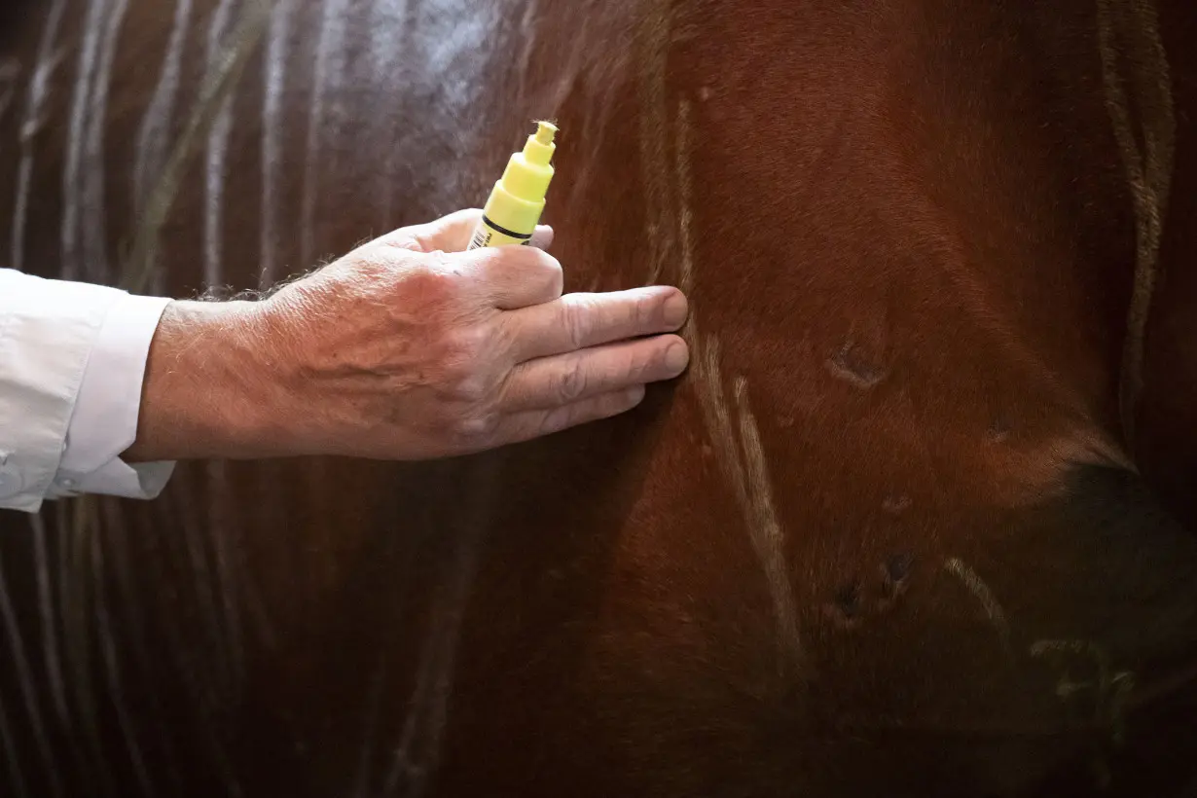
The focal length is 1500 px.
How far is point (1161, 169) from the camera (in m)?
0.630
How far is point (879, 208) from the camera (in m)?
0.679
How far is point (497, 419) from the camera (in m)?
0.668
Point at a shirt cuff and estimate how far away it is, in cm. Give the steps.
Position in the image: (114, 410)
Edge pixels: (99, 493), (133, 295)
Apparent size = sqrt((133 - 99)**2 + (493 - 295)**2) = 201 px
Real size ~ 9.2 cm
Depth = focal length * real size / apparent size = 1500 * 9.2 / 201 = 68.7 cm
